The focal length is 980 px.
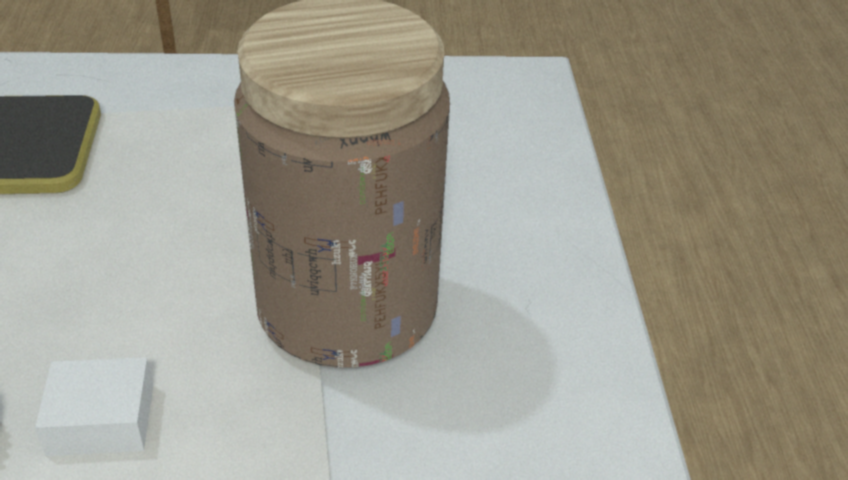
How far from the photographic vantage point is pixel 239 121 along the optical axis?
306 mm

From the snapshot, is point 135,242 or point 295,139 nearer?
point 295,139

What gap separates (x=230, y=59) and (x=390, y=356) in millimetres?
234

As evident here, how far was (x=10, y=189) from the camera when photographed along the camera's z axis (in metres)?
0.425

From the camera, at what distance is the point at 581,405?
1.163ft

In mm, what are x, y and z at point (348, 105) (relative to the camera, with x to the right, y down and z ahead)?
(-22, -39, 282)

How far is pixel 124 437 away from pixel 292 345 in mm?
65

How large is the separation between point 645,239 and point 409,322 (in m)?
1.557

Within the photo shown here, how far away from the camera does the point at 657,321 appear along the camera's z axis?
168.9 centimetres

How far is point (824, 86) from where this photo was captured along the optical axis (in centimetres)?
227.9

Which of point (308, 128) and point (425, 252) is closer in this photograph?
point (308, 128)

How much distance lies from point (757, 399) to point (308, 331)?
1368 millimetres

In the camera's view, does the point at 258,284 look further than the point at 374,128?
Yes

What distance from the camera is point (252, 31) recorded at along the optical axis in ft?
1.010

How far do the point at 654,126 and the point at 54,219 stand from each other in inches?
72.89

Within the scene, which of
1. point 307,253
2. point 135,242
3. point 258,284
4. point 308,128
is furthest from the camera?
point 135,242

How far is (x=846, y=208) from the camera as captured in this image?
6.370ft

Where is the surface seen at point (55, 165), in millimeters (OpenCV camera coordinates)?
(-162, -33, 431)

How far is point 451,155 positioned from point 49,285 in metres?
0.187

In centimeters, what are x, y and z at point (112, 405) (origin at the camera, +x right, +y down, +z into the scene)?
(-10.3, 5.5, 32.5)

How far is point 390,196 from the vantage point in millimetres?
306

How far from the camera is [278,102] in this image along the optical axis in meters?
0.287

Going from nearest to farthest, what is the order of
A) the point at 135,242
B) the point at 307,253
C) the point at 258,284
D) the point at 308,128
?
the point at 308,128, the point at 307,253, the point at 258,284, the point at 135,242
